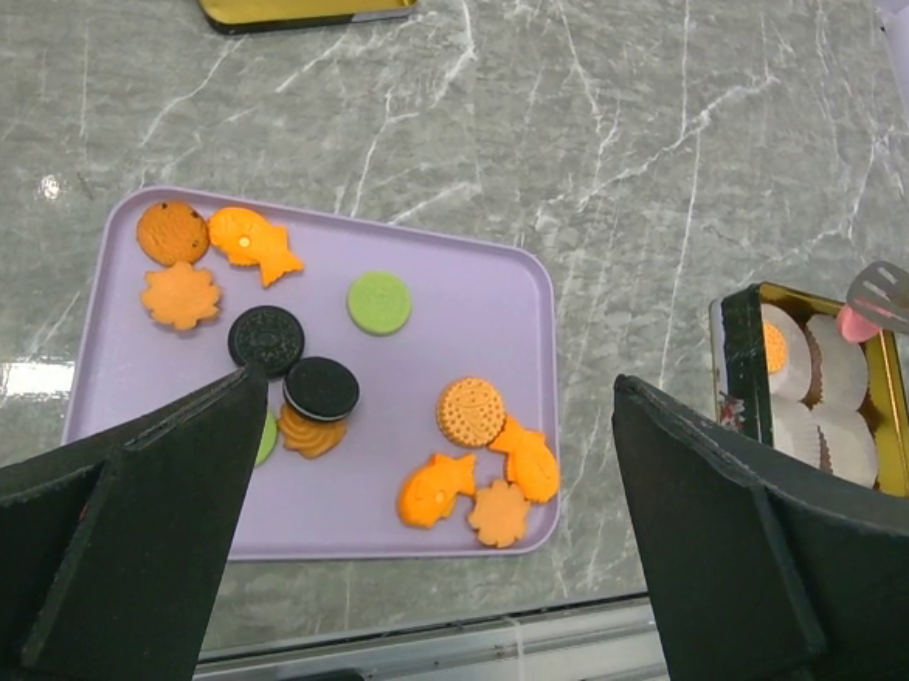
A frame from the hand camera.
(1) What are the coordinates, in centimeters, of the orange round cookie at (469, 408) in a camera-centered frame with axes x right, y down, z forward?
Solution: (0.5, 6.6, 41.7)
